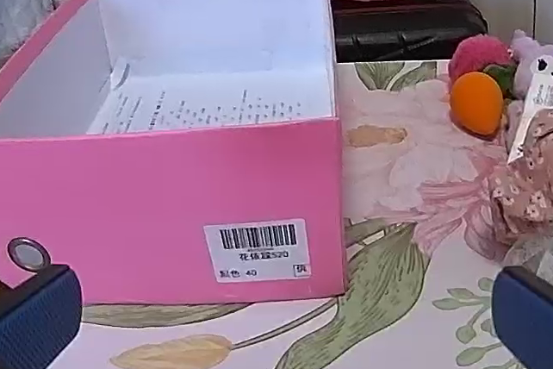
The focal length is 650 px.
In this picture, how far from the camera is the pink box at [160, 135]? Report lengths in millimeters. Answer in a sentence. In this image, the depth of the pink box at [160, 135] is roughly 281 millimeters.
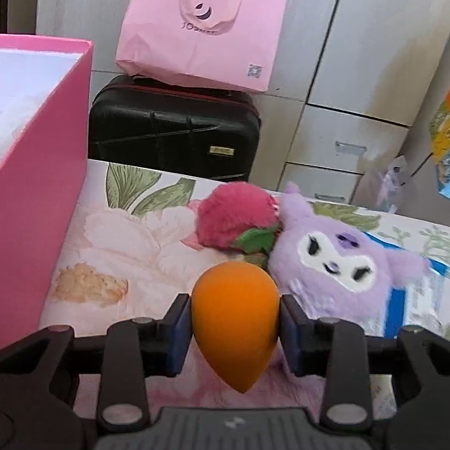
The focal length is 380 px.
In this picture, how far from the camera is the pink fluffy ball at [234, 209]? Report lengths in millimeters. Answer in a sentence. In this image, the depth of the pink fluffy ball at [234, 209] is roughly 235 millimeters.
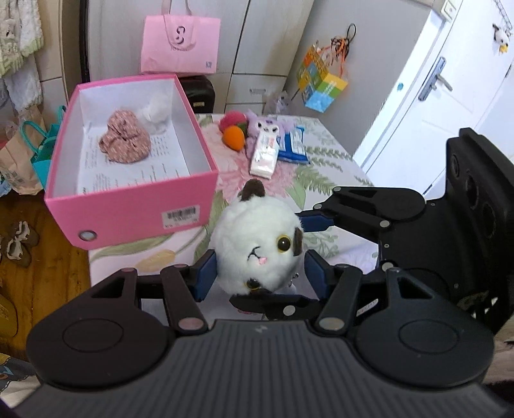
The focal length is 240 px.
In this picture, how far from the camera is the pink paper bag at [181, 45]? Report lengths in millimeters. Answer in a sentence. In this image, the depth of the pink paper bag at [181, 45] is roughly 762 millimeters.
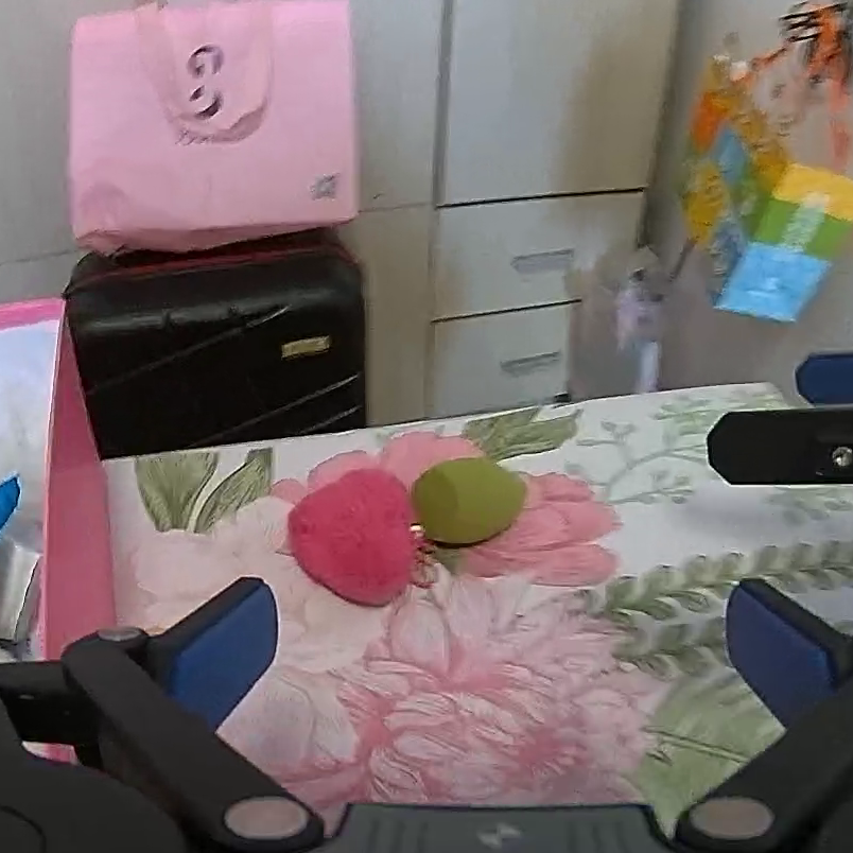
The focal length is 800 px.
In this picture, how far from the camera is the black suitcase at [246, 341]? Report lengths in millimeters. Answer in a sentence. In this image, the depth of the black suitcase at [246, 341] is roughly 797 millimeters.
